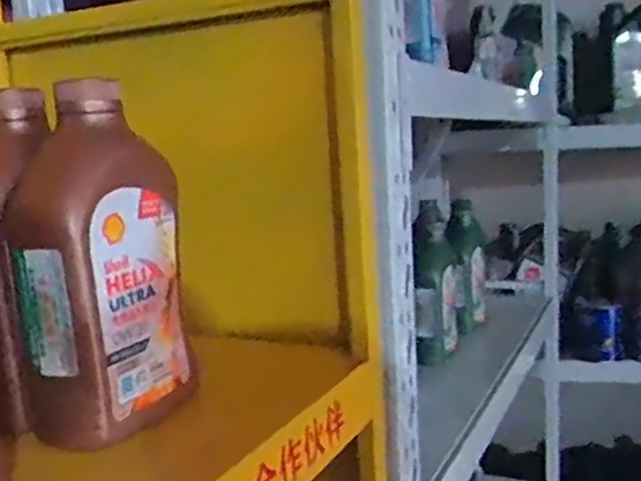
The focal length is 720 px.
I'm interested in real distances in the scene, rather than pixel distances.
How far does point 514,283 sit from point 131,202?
141.9 centimetres

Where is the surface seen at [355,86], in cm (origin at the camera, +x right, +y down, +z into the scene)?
(2.6, -11.8, 54.5)

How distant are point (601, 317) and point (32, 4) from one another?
4.793ft

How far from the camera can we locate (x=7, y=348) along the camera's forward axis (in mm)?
458

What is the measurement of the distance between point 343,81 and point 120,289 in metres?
0.232

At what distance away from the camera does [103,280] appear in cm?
42.8

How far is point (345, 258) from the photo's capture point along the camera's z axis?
1.878 ft

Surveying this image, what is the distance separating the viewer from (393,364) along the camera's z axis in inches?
23.89

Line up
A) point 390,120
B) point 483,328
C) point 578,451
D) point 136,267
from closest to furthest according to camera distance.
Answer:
1. point 136,267
2. point 390,120
3. point 483,328
4. point 578,451

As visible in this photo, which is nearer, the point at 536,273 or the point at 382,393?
the point at 382,393

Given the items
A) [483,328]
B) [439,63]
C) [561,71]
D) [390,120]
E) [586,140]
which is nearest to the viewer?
[390,120]

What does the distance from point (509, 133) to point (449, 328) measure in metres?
0.613

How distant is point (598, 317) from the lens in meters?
1.741

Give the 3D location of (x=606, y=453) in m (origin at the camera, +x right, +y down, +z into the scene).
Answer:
(0.835, 0.621, 2.058)

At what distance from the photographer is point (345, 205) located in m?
0.558

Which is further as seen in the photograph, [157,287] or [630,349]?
[630,349]

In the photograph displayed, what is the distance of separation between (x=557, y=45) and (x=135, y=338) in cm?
138.6

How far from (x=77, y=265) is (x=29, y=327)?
0.051 meters

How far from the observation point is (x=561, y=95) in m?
1.703

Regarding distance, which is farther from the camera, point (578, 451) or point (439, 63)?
point (578, 451)

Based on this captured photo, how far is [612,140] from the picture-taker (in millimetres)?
1798

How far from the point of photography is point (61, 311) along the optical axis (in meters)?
0.418

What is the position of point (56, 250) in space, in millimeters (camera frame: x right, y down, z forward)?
(-150, 6, 412)
